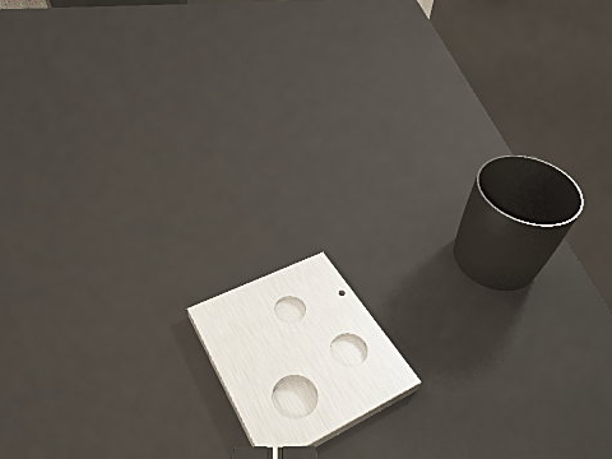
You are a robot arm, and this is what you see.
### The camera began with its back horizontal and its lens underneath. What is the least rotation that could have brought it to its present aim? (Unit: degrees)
Around 42°.

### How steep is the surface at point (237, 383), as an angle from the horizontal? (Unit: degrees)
Around 0°.

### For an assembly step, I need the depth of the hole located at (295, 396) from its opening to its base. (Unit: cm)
Around 0.8 centimeters.

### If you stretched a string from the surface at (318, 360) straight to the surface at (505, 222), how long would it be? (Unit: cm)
Around 15.9 centimeters.

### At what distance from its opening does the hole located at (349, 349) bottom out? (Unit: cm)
Around 0.5 centimeters.

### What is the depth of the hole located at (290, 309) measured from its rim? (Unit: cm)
Around 0.4 centimeters.

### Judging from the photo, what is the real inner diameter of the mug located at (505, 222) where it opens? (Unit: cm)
Around 7.1 centimeters.

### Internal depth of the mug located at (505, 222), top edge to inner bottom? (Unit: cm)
Around 7.7 centimeters.

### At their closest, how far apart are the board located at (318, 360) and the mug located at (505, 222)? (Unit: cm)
Around 9.4 centimeters.

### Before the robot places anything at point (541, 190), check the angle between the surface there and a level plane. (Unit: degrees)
Around 89°.

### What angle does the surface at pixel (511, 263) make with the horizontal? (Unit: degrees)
Around 88°.

